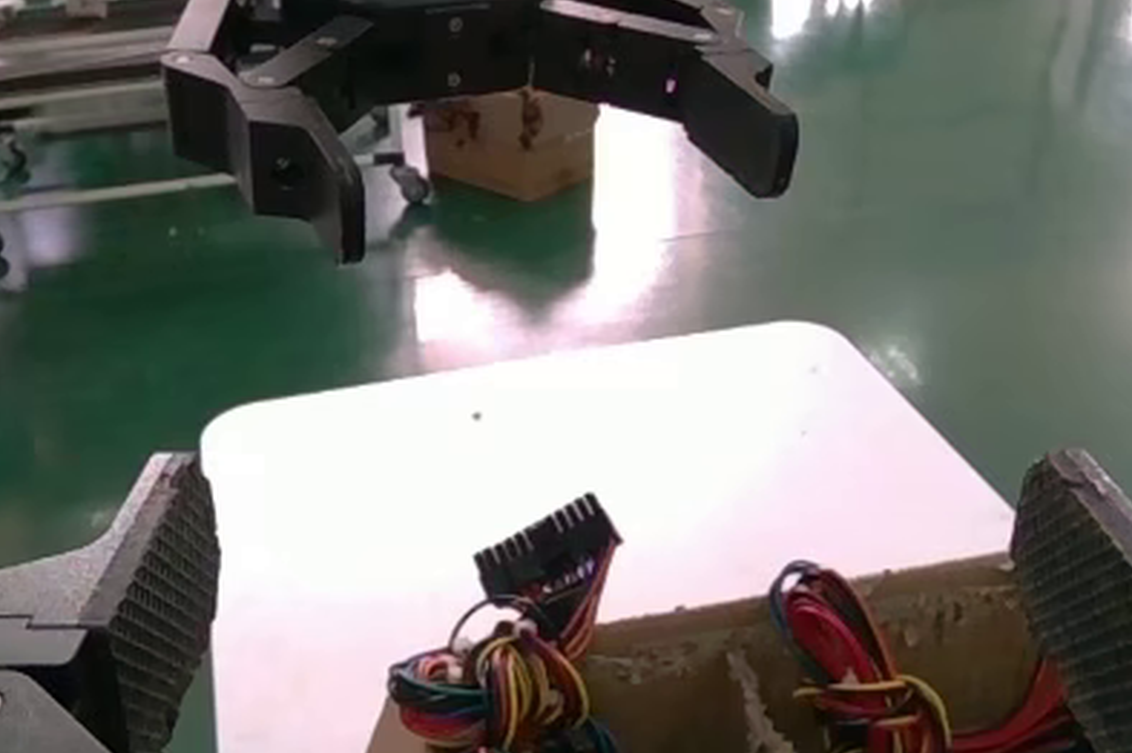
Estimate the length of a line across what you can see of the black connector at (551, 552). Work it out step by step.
Physical span ≈ 5.0 cm
Endpoints: (483, 590), (610, 521)
Span in pixels = √((610 - 483)² + (590 - 521)²) = 145 px
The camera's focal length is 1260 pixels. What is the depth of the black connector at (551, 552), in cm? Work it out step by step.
Depth = focal length · physical span / span in pixels = 1260 · 5.0 / 145 = 43.4 cm
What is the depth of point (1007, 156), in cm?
318.7
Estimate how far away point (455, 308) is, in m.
2.66
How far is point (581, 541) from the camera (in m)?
0.44
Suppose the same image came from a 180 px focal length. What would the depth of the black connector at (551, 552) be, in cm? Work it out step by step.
Depth = focal length · physical span / span in pixels = 180 · 5.0 / 145 = 6.2 cm
